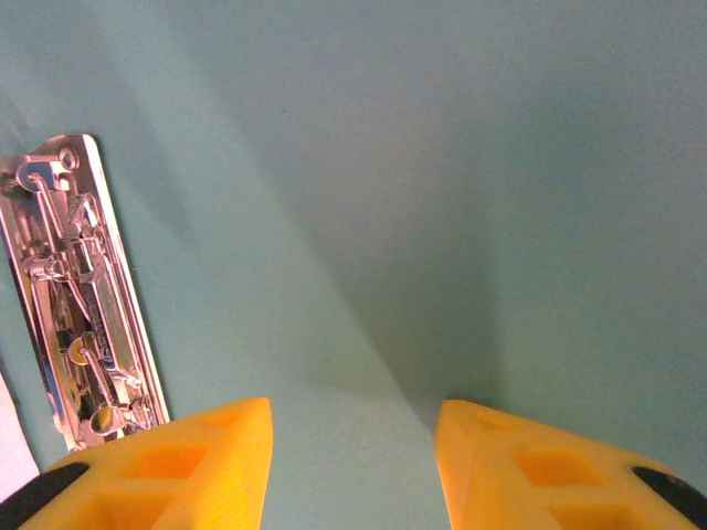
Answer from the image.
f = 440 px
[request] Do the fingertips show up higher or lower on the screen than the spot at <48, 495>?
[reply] Higher
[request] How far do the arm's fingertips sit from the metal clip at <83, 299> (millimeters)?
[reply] Approximately 83 millimeters
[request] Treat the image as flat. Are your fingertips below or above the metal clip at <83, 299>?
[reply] Below
